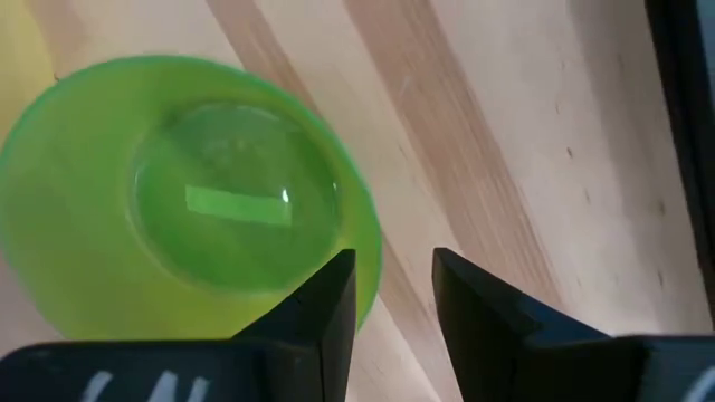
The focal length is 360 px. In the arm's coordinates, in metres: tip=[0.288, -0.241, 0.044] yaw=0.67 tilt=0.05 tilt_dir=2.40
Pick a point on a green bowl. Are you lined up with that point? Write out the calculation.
Green bowl: at (184, 195)
Spot straight below the gripper: (389, 205)
Gap right in the image ≈ -0.090 m
Gap up in the image ≈ 0.005 m
Image right, in the arm's axes = (cos(yaw), sin(yaw)) = (cos(0.67), sin(0.67)) = (0.784, 0.621)
Image up, in the arm's axes = (-sin(yaw), cos(yaw)) = (-0.621, 0.784)
Move = gap right * image right + gap up * image up = -0.090 * (0.784, 0.621) + 0.005 * (-0.621, 0.784) = (-0.074, -0.052) m
New position = tip + move = (0.288, -0.241) + (-0.074, -0.052) = (0.214, -0.293) m
Distance to move = sqrt((-0.074)^2 + (-0.052)^2) = 0.090 m
Lined up (within 0.02 m)? 0.090 >= 0.02, so no
